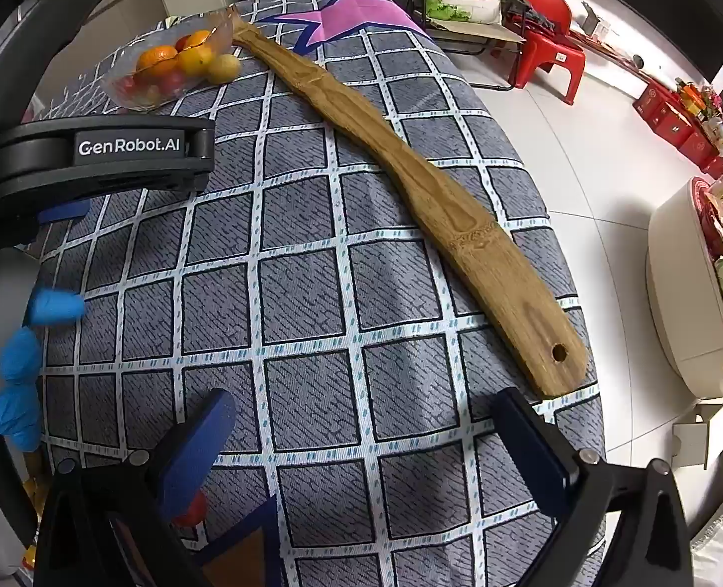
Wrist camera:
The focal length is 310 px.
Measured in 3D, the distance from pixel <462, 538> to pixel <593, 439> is 7.4 cm.
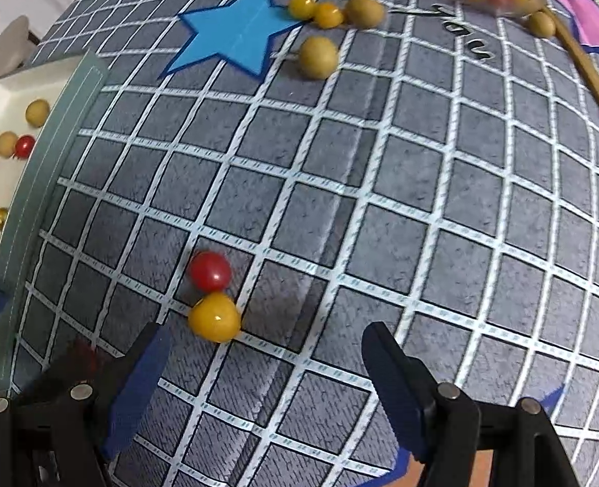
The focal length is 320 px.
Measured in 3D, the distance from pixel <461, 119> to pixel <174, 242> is 18.4 cm.
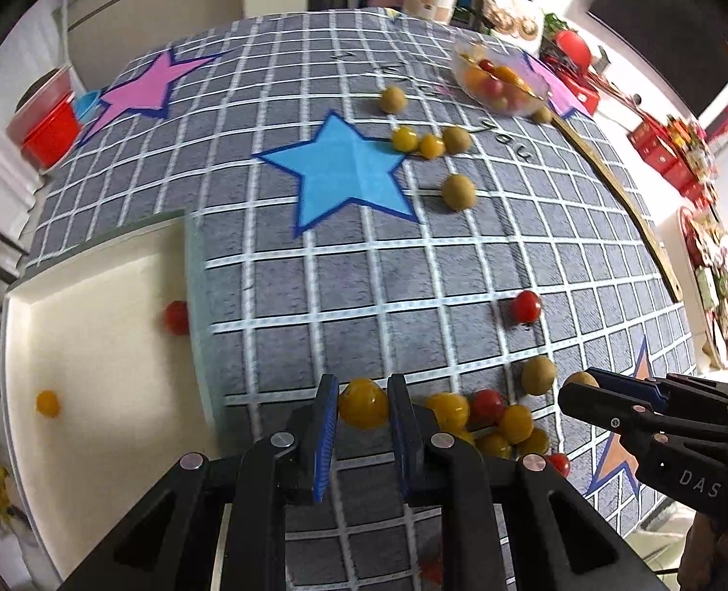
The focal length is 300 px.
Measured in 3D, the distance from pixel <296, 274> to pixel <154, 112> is 27.4 cm.
